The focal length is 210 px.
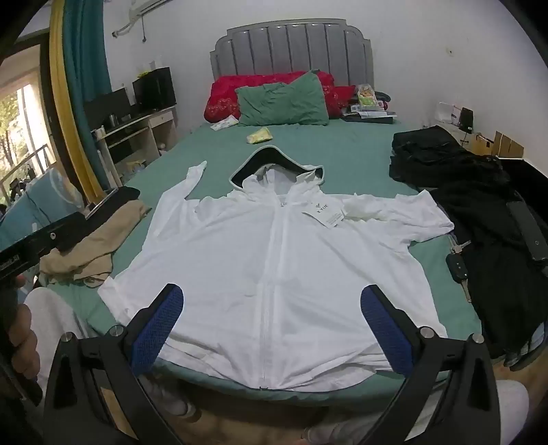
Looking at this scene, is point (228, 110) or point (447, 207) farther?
point (228, 110)

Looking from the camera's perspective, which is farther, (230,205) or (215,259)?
(230,205)

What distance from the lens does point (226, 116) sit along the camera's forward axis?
1382mm

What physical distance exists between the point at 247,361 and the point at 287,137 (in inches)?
36.71

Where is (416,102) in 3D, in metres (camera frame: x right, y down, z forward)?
(1.397, -1.222, 1.427)

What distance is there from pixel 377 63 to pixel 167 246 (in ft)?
6.87

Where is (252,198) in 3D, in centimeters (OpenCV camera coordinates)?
(-5.2, -6.9, 50.9)

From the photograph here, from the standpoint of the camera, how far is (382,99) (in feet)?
3.77

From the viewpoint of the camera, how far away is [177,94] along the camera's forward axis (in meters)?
1.67

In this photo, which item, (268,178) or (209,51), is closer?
(268,178)

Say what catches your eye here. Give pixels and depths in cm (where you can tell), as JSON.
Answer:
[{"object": "car key", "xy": [457, 265]}, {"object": "paper tag", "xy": [325, 214], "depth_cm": 42.4}]

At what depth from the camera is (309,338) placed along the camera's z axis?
8.97 inches

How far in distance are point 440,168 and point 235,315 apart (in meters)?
0.56

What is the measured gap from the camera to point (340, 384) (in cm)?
18.4

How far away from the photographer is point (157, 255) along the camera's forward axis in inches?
15.52

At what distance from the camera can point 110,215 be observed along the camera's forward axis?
45.6 cm

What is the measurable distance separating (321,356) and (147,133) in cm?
206.7

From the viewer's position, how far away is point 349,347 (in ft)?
0.67
